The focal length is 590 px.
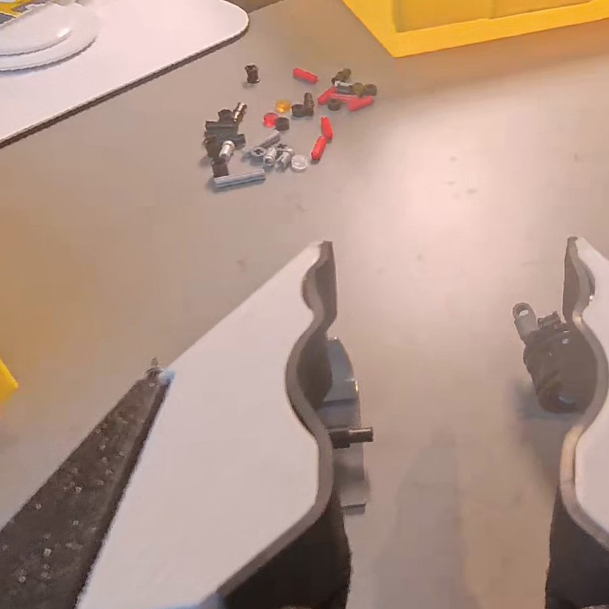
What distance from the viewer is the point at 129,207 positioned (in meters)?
0.304

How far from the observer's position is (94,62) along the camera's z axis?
1.256ft

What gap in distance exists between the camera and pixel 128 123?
1.146 feet

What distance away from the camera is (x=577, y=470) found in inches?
2.76

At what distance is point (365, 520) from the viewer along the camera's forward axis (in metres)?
0.192

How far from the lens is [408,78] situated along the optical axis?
1.177ft

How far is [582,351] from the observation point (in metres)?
0.184

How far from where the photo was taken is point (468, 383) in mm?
217
